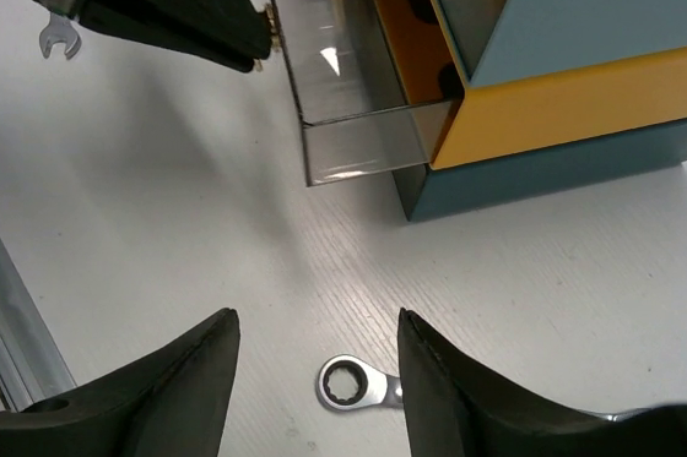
Seen from the wrist camera, the silver wrench located at (60,31) is offset from the fingertips by 0.22 m left.
The along-axis distance from the fingertips to the silver wrench located at (60,31) works out to 0.31 m.
